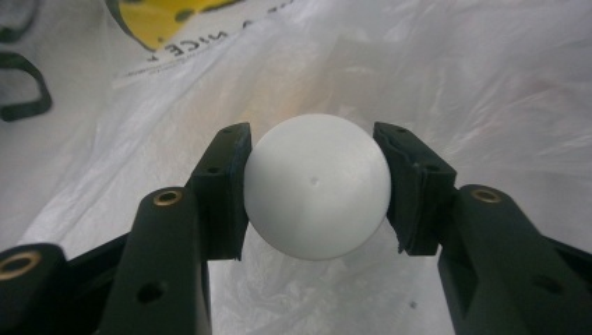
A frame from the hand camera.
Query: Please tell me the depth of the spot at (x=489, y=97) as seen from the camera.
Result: The spot at (x=489, y=97) has a depth from the camera of 0.19 metres.
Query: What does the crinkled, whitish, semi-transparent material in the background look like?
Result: A plastic bag or sheet
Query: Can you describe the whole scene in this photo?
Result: Two dark gripper fingers reach in from the lower corners and hold a smooth, pale round object between them. Behind it is a crumpled, whitish plastic bag or sheet. Part of a yellow printed design and some lettering show near the top left.
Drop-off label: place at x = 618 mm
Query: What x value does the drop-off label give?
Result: 618 mm
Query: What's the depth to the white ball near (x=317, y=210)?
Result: The range from the camera to the white ball near (x=317, y=210) is 0.08 metres.
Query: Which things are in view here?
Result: A white round object, two dark gripper fingers and whitish plastic with a yellow print and lettering are in view.
